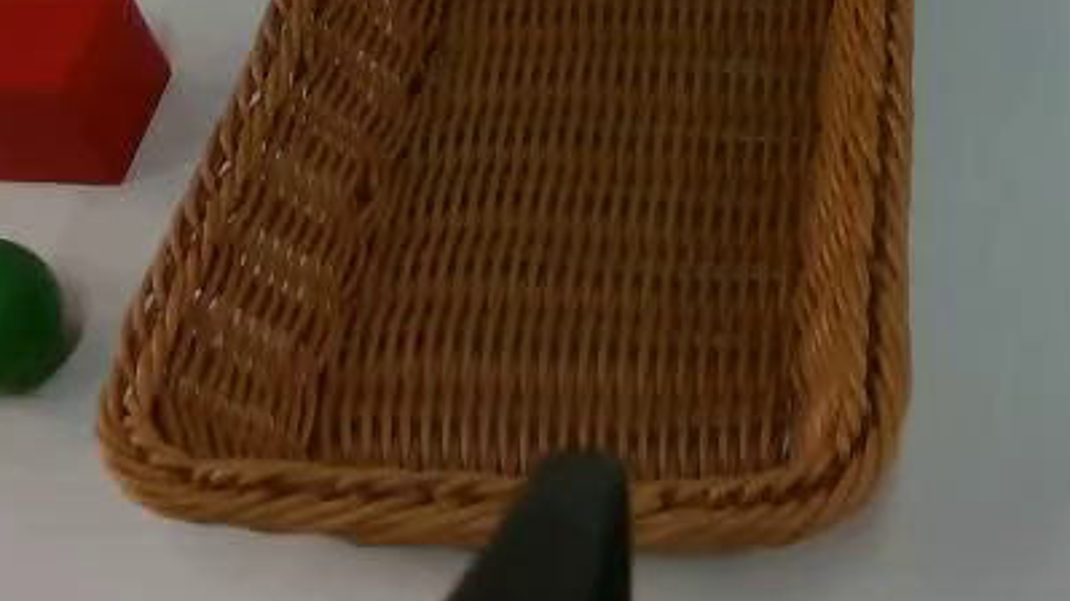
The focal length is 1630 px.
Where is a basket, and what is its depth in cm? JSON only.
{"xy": [553, 178], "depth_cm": 48.5}
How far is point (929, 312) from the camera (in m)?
0.454
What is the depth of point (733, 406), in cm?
42.8
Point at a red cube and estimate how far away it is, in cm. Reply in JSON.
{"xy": [46, 71], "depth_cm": 48.0}
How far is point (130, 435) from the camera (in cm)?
38.5
